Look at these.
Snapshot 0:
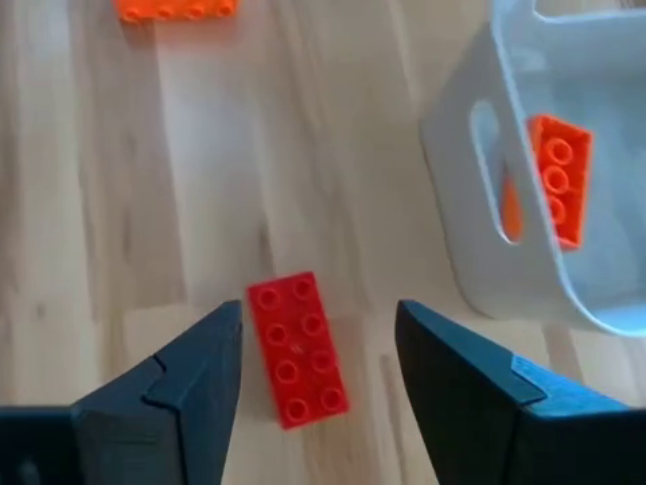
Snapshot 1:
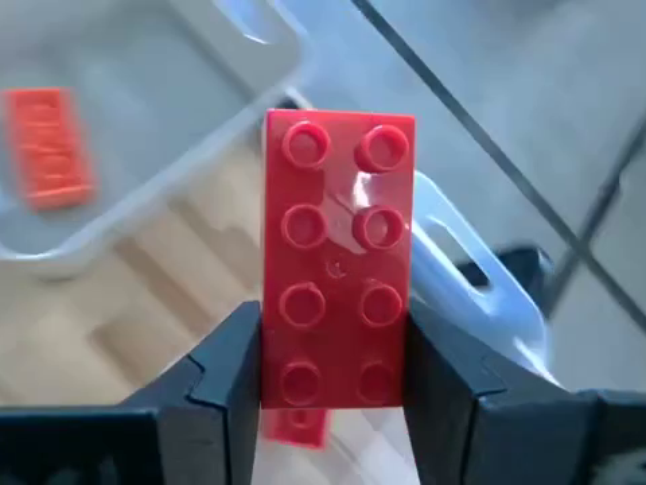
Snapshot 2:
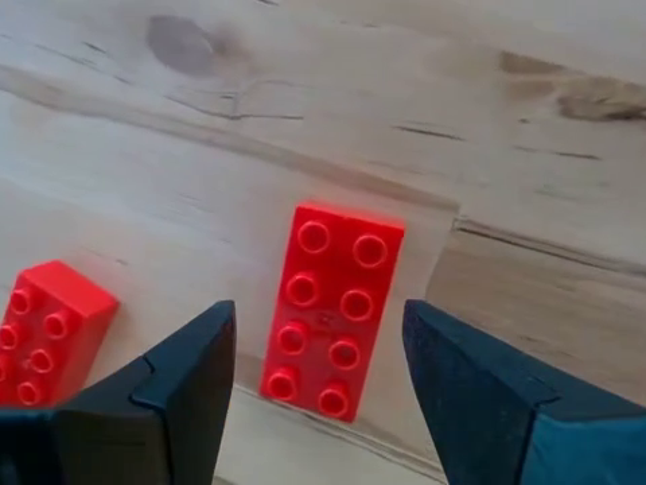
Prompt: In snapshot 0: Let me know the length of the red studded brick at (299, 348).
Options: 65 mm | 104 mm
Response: 65 mm

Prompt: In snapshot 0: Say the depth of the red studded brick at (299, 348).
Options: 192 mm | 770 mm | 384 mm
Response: 192 mm

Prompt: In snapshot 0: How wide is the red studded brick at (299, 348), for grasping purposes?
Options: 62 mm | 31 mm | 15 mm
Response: 31 mm

